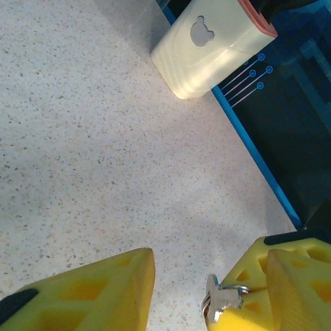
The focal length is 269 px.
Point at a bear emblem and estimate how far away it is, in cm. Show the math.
Position in the image: (201, 31)
Endpoints: (194, 23), (207, 42)
Apparent size = sqrt((207 - 194)^2 + (42 - 23)^2) = 23 px
Physical size ≈ 4.0 cm
Distance = focal length * physical size / apparent size = 269 * 4.0 / 23 = 46.8 cm
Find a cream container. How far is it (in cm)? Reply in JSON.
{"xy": [223, 61], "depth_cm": 47.9}
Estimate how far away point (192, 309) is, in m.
0.334
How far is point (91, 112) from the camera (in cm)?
36.6
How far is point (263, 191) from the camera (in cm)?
61.8
